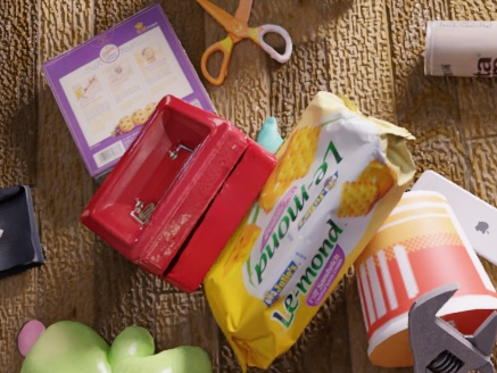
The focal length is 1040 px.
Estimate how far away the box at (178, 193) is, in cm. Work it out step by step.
Endpoints: (227, 120), (134, 264)
Physical size ≈ 16.1 cm
Apparent size = √((227 − 134)² + (264 − 120)²) = 171 px
Distance from the camera = focal length × physical size ÷ apparent size = 1040 × 16.1 ÷ 171 = 97.9 cm
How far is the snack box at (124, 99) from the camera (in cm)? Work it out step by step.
Endpoints: (66, 123), (189, 57)
Physical size ≈ 14.5 cm
Apparent size = √((189 − 66)² + (123 − 57)²) = 140 px
Distance from the camera = focal length × physical size ÷ apparent size = 1040 × 14.5 ÷ 140 = 107.7 cm
